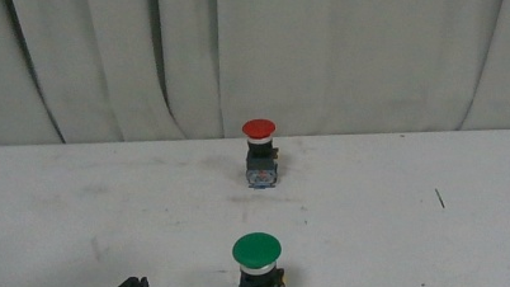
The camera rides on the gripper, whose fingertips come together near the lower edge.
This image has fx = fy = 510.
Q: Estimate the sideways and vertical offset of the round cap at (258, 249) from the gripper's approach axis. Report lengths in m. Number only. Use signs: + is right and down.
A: (-0.035, 0.184)
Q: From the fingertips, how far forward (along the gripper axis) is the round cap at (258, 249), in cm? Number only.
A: 23.3
